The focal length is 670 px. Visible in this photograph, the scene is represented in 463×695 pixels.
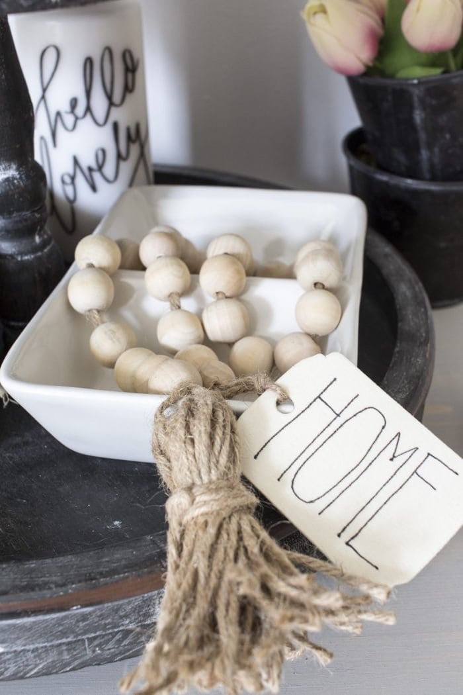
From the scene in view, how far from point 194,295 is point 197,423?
0.15 m

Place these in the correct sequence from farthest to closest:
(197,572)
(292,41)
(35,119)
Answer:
(292,41) > (35,119) > (197,572)

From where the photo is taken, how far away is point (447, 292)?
1.84 feet

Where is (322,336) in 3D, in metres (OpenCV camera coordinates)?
(0.05, -0.01, 0.38)

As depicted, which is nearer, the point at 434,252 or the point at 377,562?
the point at 377,562

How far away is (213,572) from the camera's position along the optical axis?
0.24 metres

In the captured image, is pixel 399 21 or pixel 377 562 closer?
pixel 377 562

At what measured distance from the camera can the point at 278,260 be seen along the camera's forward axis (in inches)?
18.2

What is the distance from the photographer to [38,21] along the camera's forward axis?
431 millimetres

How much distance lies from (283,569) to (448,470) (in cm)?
9

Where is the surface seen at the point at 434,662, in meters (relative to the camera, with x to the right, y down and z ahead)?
(0.10, 0.15, 0.32)

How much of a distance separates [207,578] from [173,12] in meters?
0.55

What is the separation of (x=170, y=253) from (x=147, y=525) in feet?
0.56

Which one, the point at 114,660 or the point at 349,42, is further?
the point at 349,42

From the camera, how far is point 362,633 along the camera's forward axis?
1.10 ft

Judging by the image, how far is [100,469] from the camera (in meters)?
0.34

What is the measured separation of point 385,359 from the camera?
41cm

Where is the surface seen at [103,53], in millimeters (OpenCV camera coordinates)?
(-86, -197, 449)

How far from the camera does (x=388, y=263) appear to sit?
47 cm

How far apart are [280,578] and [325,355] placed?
0.40 ft

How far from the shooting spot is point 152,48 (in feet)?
2.09

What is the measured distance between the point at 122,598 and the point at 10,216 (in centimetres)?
24

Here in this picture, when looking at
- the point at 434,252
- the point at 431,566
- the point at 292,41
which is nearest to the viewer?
the point at 431,566
